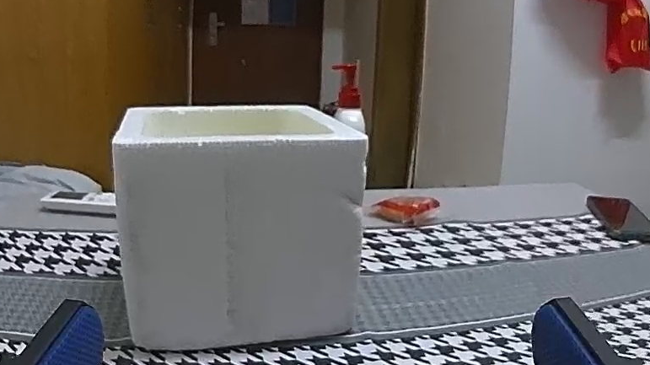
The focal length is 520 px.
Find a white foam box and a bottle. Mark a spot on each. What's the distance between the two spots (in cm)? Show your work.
White foam box: pixel (239, 205), depth ≈ 34.8 cm
Bottle: pixel (351, 102), depth ≈ 61.4 cm
Offset across the image ≈ 13.4 cm
Depth offset = 61.4 - 34.8 = 26.6 cm
Distance = √(offset across the image² + depth offset²) = √(13.4² + 26.6²) = 29.8 cm
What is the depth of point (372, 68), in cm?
319.9
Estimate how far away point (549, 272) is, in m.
0.51
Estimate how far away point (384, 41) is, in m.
3.06
